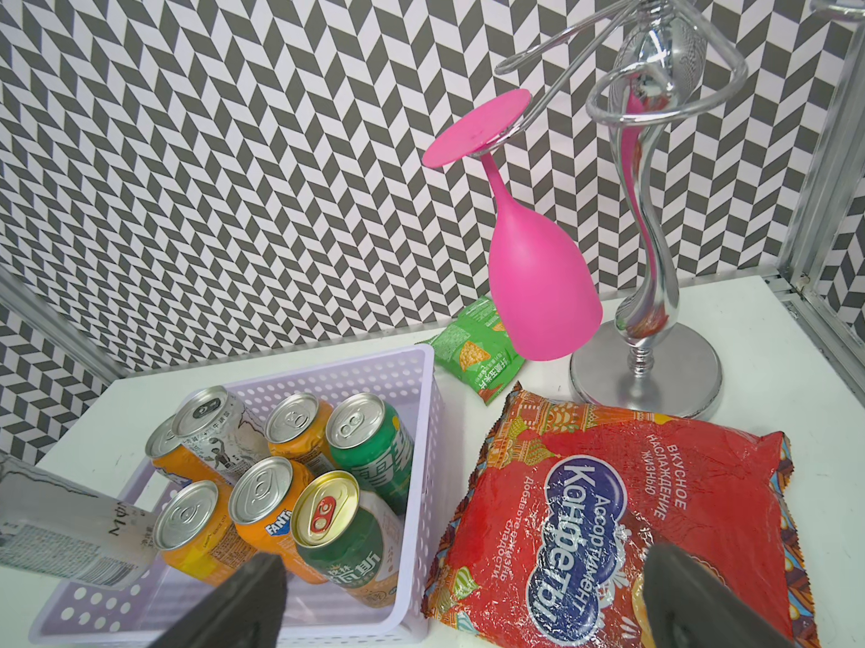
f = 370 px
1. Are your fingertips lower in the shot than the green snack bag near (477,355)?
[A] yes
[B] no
[A] yes
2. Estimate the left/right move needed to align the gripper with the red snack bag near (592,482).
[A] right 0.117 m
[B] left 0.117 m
[A] right 0.117 m
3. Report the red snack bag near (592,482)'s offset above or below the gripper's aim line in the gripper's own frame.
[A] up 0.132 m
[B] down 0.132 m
[B] down 0.132 m
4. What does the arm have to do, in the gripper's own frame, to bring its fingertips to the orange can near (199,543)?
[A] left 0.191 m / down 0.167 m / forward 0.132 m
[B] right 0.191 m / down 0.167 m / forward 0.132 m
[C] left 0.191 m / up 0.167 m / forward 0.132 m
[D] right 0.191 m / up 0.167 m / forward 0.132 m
[A] left 0.191 m / down 0.167 m / forward 0.132 m
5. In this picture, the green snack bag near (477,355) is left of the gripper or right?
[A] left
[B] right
[B] right
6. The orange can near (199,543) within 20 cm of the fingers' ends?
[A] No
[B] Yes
[A] No
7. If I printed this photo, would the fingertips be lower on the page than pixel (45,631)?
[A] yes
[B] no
[B] no
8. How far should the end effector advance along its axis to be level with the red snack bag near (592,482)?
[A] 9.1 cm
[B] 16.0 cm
[B] 16.0 cm
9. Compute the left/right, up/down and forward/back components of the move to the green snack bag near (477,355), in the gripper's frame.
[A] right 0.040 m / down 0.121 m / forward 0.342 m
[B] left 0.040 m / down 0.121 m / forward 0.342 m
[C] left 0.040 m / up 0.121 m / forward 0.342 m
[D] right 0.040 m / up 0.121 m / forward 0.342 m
[A] right 0.040 m / down 0.121 m / forward 0.342 m
